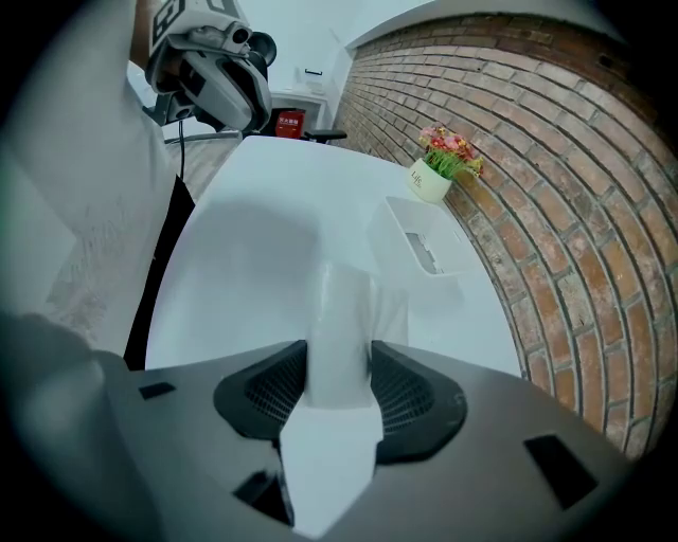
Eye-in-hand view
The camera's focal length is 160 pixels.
Query: How far is pixel (201, 317) from where the picture was taken? Roughly is fine.
Result: It's roughly 13 cm from the lens.
Query: Compare the flower pot with pixel (404, 235): which one is closer to the camera? If it isn't there, say "not visible".
Result: Pixel (404, 235) is the nearer one.
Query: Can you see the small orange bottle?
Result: nope
Query: What's the range from the camera to the open container seen at (422, 249)? Roughly is fine. If it isn't there, say "not visible".
Result: 26 cm from the camera.
